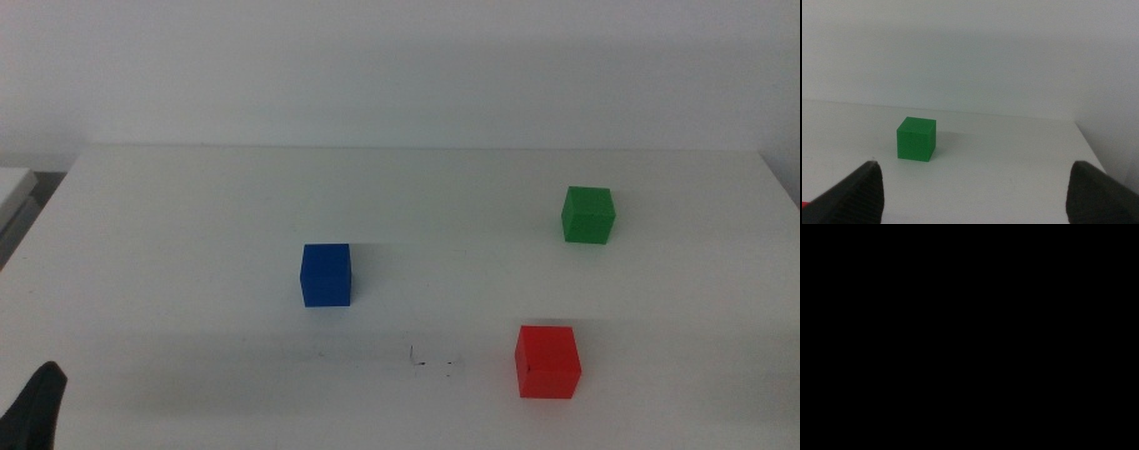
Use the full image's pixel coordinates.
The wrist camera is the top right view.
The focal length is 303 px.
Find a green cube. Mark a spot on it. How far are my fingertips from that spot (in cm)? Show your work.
Where the fingertips would meet: at (973, 186), depth ≈ 11.9 cm
Green cube: at (916, 138), depth ≈ 46.8 cm
Forward = object depth − fingertip depth = 46.8 − 11.9 = 34.9 cm
Right of the fingertips ≈ -6.7 cm
Down from the fingertips ≈ 2.0 cm
Straight-line distance = √(forward² + right² + down²) = √(34.9² + (-6.7)² + 2.0²) = 35.6 cm
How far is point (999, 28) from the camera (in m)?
0.588
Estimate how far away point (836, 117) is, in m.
0.598
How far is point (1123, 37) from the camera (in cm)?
58.3
